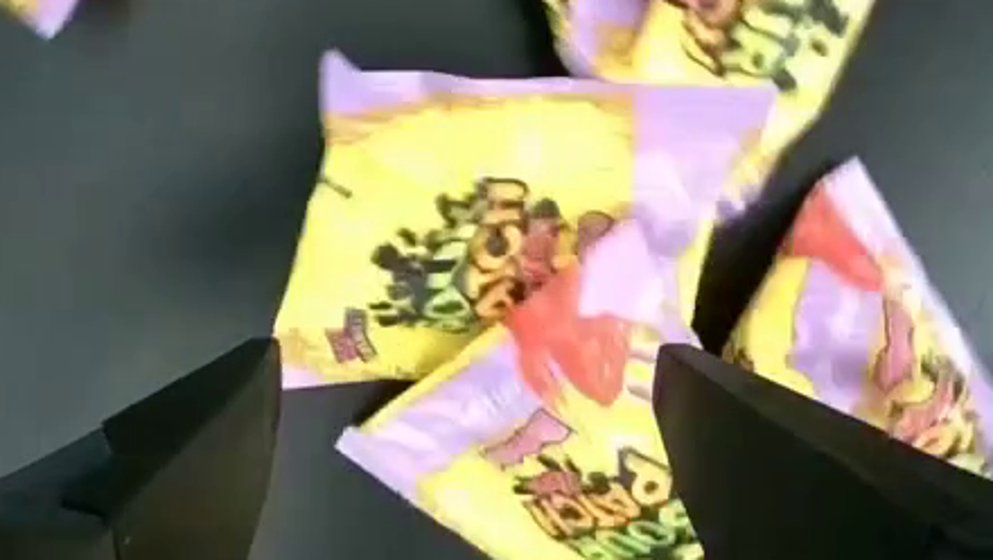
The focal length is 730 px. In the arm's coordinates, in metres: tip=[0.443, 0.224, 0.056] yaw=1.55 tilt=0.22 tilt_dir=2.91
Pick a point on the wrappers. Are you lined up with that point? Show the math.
Wrappers: at (499, 269)
Spot straight below the gripper: (452, 335)
Error right in the image ≈ 0.009 m
Error up in the image ≈ 0.013 m
Image right, in the arm's axes = (cos(yaw), sin(yaw)) = (cos(1.55), sin(1.55)) = (0.021, 1.000)
Image up, in the arm's axes = (-sin(yaw), cos(yaw)) = (-1.000, 0.021)
Move = error right * image right + error up * image up = 0.009 * (0.021, 1.000) + 0.013 * (-1.000, 0.021) = (-0.013, 0.009) m
Goal = tip + move = (0.443, 0.224) + (-0.013, 0.009) = (0.430, 0.233) m
Distance to move = sqrt((-0.013)^2 + 0.009^2) = 0.016 m
Lined up (within 0.02 m)? 0.016 < 0.02, so yes
